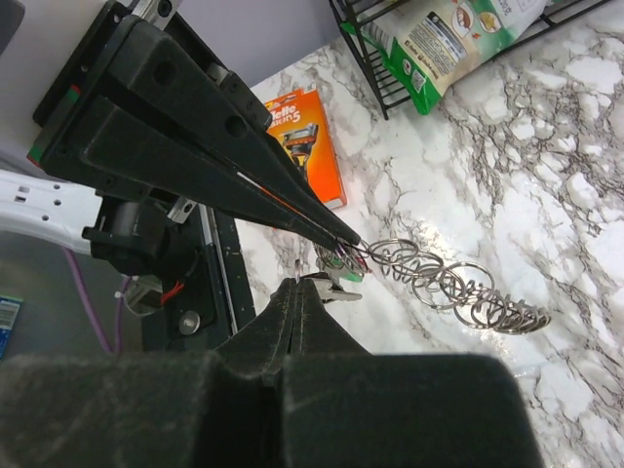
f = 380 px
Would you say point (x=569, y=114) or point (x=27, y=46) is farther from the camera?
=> point (x=569, y=114)
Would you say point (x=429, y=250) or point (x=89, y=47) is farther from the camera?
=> point (x=429, y=250)
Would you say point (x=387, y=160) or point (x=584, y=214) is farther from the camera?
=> point (x=387, y=160)
